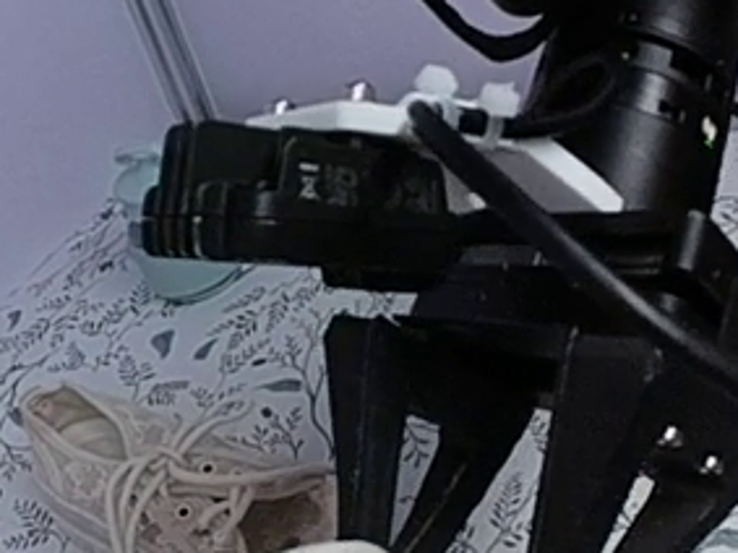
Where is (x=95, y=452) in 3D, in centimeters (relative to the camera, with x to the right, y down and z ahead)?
(-14.6, 9.9, 46.5)

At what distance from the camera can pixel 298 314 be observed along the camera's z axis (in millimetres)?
619

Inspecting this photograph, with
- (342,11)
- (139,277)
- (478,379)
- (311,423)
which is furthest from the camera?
(342,11)

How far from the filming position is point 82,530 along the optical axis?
46.7 centimetres

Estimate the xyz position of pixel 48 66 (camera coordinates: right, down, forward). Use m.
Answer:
(-0.294, -0.189, 0.761)

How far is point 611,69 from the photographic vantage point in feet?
0.68

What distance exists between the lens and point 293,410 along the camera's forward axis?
0.54 meters

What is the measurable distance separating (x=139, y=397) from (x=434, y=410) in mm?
399

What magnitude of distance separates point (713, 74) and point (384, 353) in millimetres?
109

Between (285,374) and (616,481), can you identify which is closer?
(616,481)

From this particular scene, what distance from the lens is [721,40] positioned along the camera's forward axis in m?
0.21

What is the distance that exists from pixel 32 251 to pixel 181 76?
0.25 m

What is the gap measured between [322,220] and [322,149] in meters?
0.01

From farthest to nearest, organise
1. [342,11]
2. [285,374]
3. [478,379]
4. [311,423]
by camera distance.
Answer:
[342,11], [285,374], [311,423], [478,379]

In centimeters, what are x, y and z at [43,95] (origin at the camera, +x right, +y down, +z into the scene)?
(-29.7, -16.2, 76.1)

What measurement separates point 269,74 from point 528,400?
680 millimetres

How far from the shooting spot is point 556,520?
168 millimetres

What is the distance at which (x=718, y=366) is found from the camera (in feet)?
0.52

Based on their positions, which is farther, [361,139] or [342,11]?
[342,11]

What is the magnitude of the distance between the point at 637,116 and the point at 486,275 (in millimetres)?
53

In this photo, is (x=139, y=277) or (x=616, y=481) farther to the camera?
(x=139, y=277)

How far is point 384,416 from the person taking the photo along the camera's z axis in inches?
8.52

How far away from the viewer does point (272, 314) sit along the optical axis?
62.6 centimetres
